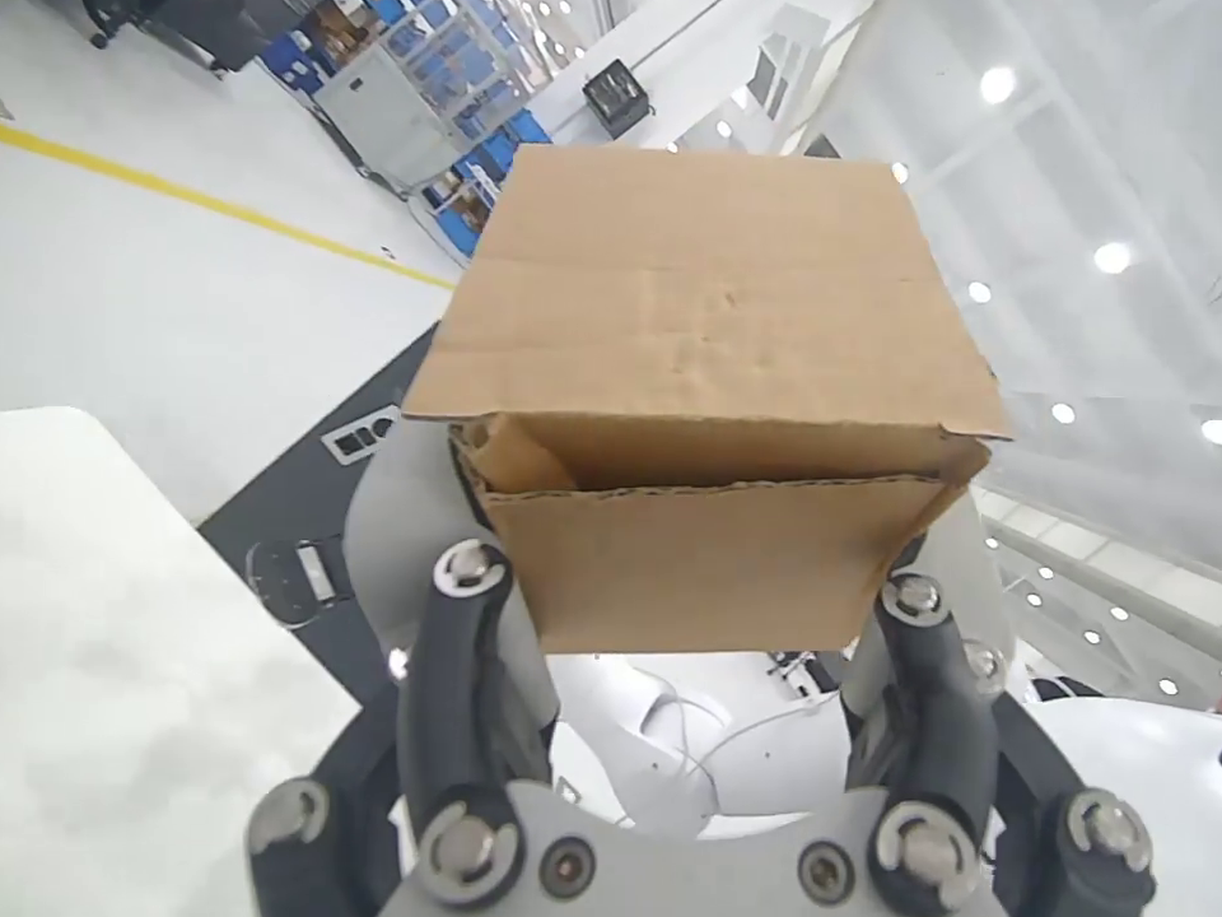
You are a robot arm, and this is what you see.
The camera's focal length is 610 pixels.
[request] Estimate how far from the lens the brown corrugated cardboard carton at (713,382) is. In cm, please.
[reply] Approx. 8.7 centimeters
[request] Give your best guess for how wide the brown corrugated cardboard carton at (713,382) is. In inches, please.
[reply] Approx. 3.3 inches
